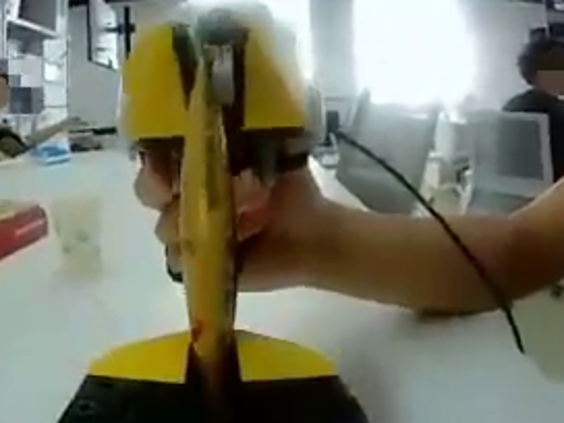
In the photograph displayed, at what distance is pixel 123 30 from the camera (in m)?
2.077

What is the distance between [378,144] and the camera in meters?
1.271

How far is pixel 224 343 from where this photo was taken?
0.104 meters

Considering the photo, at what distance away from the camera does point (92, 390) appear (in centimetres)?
8.3

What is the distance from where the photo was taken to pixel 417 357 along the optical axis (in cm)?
31.2

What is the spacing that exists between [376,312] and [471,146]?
167.9 cm

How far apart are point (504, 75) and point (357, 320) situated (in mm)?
5248

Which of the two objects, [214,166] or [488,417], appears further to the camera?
[488,417]

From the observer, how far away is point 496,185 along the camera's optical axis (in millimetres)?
1719

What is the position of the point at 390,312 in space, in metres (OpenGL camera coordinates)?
(0.101, -0.095, -0.391)

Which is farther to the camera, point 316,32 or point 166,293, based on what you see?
point 316,32

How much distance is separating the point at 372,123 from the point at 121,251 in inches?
38.78

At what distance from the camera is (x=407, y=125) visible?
1161 mm

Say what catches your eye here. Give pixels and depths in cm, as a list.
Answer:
- yellow coffee pouch (208, 251): 10.3 cm
- cup (79, 235): 46.9 cm

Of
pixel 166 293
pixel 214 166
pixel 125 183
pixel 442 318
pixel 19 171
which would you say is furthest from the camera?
pixel 19 171

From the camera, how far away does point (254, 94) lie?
120mm

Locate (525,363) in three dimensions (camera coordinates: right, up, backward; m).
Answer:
(0.182, -0.120, -0.278)

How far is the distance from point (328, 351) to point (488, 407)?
0.133 meters
